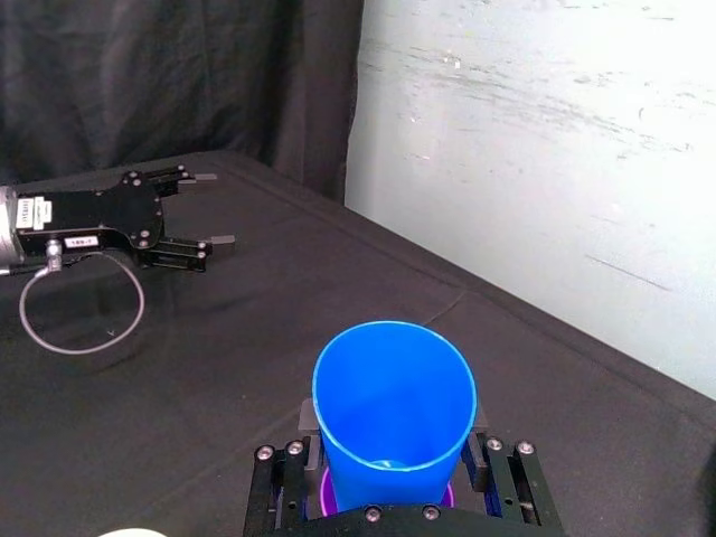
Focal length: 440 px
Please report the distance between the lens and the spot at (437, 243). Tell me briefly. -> About 906 mm.
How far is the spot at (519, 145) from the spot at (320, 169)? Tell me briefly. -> I get 381 mm.
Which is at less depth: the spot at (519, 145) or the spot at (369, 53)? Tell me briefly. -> The spot at (519, 145) is the nearer one.
